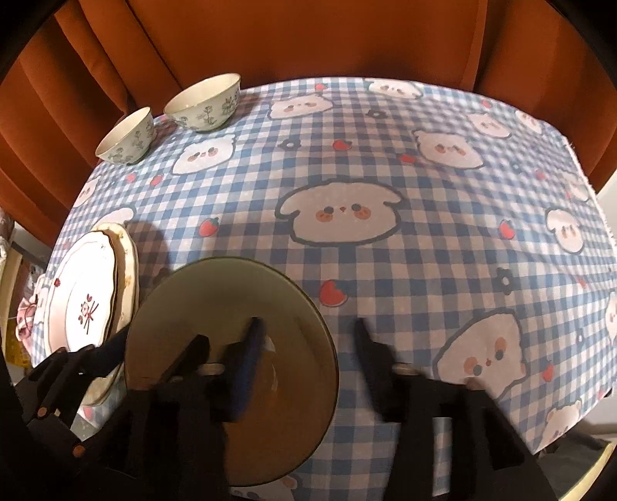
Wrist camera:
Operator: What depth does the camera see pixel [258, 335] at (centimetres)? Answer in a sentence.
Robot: Looking through the camera, pixel [258, 335] is about 10.1 cm away.
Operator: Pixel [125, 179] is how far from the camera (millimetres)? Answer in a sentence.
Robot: Pixel [125, 179] has a depth from the camera of 302 mm.
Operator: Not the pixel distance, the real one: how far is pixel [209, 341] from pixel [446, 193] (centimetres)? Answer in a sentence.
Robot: distance from pixel [209, 341] to pixel [446, 193] is roughly 25.9 cm
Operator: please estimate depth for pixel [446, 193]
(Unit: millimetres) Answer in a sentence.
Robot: The depth of pixel [446, 193] is 216 mm.
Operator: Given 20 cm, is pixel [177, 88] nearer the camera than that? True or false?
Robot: false
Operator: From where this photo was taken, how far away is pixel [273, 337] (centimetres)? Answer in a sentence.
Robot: Looking through the camera, pixel [273, 337] is about 13.2 cm away.
